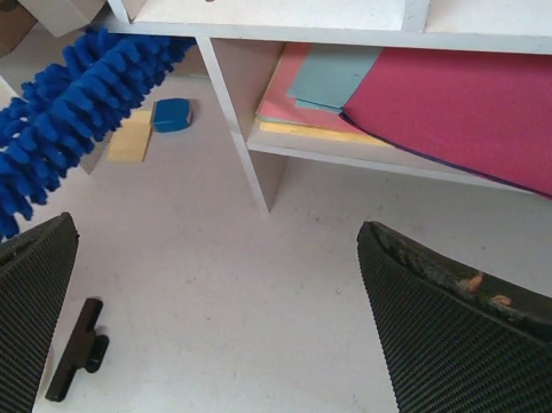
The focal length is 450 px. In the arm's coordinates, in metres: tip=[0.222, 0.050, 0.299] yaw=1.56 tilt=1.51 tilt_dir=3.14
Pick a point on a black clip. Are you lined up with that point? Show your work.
Black clip: pixel (86, 348)
Spot straight below the gripper: (305, 397)
Gap right in the picture ≈ -0.205 m
Gap up in the picture ≈ 0.050 m
Picture right, in the arm's axes = (cos(yaw), sin(yaw)) = (cos(1.56), sin(1.56)) = (0.011, 1.000)
Picture up, in the arm's axes = (-sin(yaw), cos(yaw)) = (-1.000, 0.011)
Move = gap right × picture right + gap up × picture up = -0.205 × (0.011, 1.000) + 0.050 × (-1.000, 0.011) = (-0.052, -0.204) m
Goal = tip + move = (0.222, 0.050) + (-0.052, -0.204) = (0.170, -0.154) m
Length of the move = √((-0.052)² + (-0.204)²) = 0.211 m
Lined up (within 0.02 m)? 0.211 ≥ 0.02, so no
